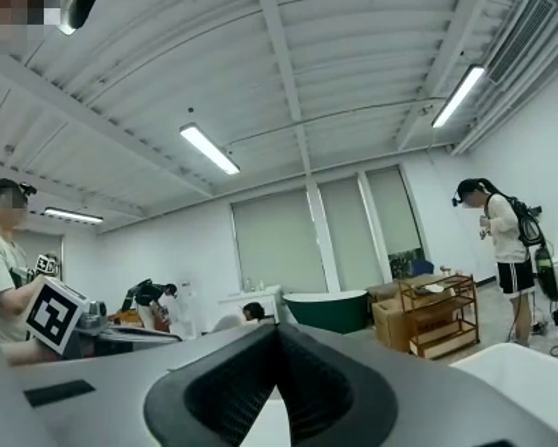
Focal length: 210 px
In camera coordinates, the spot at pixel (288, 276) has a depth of 12.5 feet.
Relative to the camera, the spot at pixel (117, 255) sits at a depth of 15.1 feet.
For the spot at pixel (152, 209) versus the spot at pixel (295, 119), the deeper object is the spot at pixel (152, 209).
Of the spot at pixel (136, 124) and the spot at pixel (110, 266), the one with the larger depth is the spot at pixel (110, 266).
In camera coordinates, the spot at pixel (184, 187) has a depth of 12.9 feet.
